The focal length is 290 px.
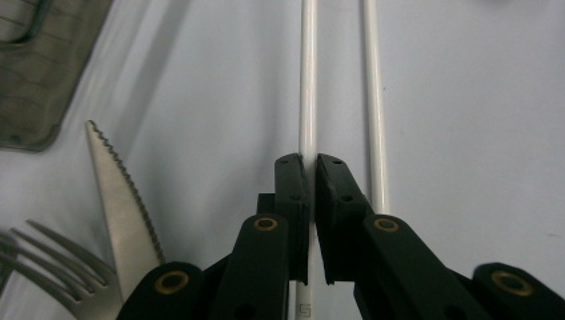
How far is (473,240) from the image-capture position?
0.438 ft

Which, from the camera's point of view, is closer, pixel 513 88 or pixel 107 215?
pixel 107 215

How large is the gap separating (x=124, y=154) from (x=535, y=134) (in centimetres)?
19.1

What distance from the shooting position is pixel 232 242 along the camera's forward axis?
4.97 inches

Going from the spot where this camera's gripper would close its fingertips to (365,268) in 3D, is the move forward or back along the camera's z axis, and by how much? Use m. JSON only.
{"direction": "back", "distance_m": 0.043}

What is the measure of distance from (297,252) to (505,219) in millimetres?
115

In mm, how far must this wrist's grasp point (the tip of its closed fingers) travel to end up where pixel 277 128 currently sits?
29

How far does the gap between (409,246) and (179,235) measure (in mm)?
96

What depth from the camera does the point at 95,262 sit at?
0.12 m

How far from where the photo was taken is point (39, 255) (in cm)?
12.1

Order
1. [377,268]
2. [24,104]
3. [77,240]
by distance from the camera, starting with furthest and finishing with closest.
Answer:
[77,240] → [24,104] → [377,268]

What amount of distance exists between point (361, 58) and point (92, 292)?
0.505 feet

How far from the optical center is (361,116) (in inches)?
5.22

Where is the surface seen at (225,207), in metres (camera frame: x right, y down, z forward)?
(-0.025, 0.021, 0.127)

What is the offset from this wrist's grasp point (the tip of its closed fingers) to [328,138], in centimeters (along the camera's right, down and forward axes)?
(1.1, -1.7, 1.8)

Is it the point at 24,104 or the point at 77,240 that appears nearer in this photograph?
the point at 24,104

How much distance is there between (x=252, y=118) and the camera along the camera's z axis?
0.424ft

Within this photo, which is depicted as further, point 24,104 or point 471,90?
point 471,90

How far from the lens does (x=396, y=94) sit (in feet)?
0.44

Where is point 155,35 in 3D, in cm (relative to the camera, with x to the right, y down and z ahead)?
(-5.7, -5.6, 12.8)

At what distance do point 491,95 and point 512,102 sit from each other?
0.037ft

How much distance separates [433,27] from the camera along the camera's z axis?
137mm

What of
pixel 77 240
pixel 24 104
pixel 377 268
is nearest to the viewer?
pixel 377 268

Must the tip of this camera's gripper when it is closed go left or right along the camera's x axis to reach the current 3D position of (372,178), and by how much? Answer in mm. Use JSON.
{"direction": "right", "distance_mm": 31}

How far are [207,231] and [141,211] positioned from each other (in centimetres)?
3.1

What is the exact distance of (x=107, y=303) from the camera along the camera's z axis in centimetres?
11.9

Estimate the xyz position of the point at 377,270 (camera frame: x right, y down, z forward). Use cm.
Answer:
(2.1, 2.4, 6.2)
